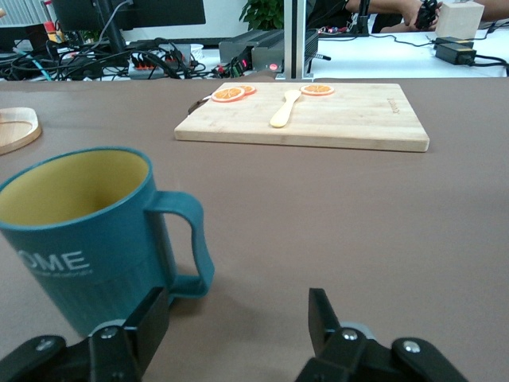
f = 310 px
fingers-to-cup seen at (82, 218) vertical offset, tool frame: up: 53 millimeters
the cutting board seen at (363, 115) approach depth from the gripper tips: 285 millimeters
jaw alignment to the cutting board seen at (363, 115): right: 160 millimeters, up: 149 millimeters
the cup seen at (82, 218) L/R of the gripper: left
